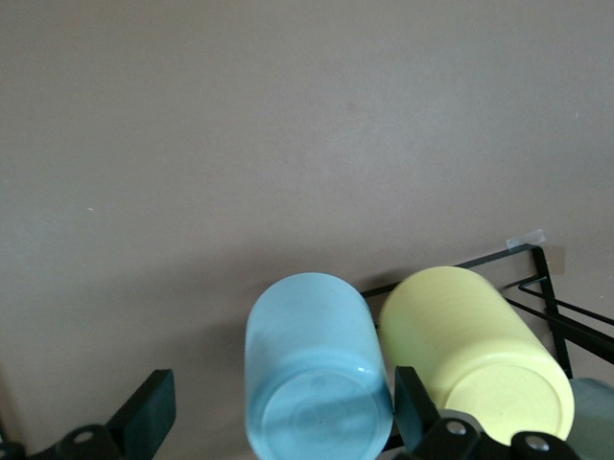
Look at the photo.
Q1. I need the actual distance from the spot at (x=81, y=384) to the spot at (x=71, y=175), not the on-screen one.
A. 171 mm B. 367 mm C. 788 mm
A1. A

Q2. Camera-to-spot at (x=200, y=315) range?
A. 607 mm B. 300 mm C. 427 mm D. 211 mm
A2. B

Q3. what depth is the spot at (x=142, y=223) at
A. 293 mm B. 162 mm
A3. A

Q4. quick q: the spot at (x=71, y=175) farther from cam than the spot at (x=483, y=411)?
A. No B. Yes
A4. B

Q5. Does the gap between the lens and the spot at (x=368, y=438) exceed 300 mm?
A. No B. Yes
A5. A

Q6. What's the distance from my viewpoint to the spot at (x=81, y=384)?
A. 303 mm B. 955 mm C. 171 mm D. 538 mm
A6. A

